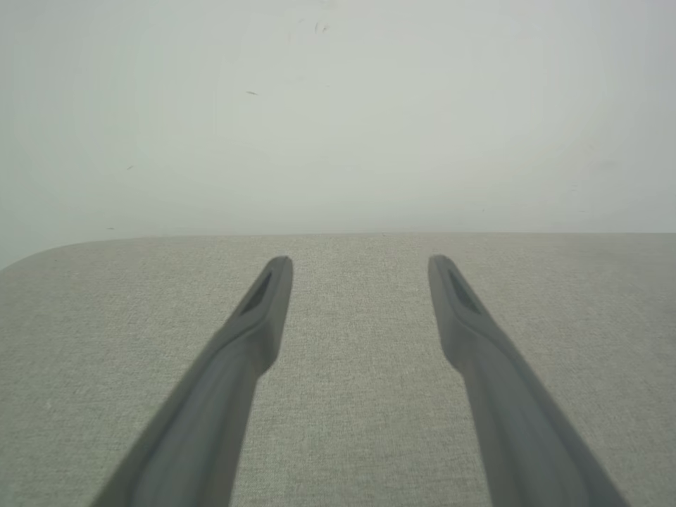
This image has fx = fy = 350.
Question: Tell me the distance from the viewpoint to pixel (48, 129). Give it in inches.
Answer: Estimated at 22.4 inches.

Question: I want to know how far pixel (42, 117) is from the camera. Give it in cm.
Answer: Roughly 55.9 centimeters from the viewpoint.

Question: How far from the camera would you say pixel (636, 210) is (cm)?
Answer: Roughly 65.1 centimeters.

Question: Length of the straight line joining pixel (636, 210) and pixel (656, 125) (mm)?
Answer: It's about 174 millimeters.

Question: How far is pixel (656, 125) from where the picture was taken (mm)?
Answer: About 564 millimeters from the camera.

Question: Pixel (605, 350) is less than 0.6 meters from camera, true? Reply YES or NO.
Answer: YES

